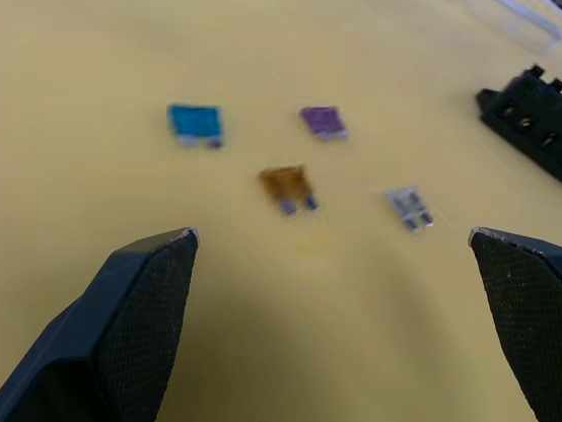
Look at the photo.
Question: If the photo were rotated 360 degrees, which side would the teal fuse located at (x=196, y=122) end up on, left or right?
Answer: Left.

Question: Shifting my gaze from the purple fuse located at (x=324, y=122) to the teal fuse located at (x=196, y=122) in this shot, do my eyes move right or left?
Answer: Left.

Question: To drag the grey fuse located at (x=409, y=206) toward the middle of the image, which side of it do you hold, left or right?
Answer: Left.

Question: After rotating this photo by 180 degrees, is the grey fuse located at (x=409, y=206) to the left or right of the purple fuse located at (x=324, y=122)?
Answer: Left.

